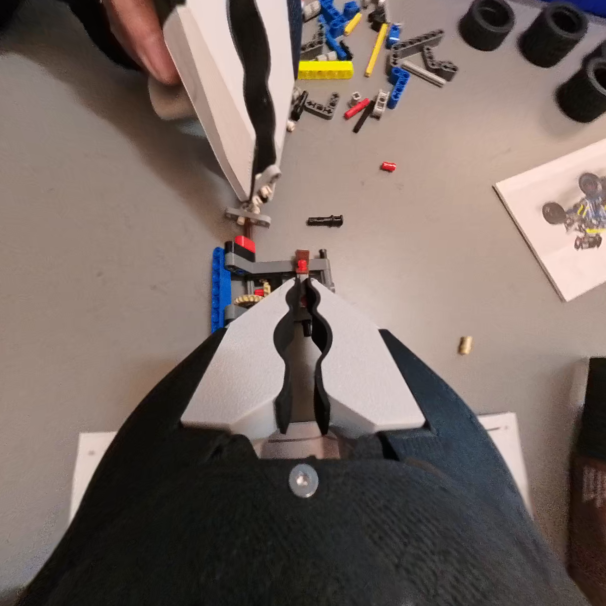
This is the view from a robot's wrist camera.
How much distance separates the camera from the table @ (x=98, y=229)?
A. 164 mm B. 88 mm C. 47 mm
A
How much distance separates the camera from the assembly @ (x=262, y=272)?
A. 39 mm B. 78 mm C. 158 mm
C
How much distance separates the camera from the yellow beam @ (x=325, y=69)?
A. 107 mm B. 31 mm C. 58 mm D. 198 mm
D
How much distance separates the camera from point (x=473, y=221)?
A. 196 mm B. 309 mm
A
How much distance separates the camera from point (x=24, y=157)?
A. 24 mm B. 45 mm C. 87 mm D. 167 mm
D
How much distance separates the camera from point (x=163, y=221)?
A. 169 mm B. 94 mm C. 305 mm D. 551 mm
A
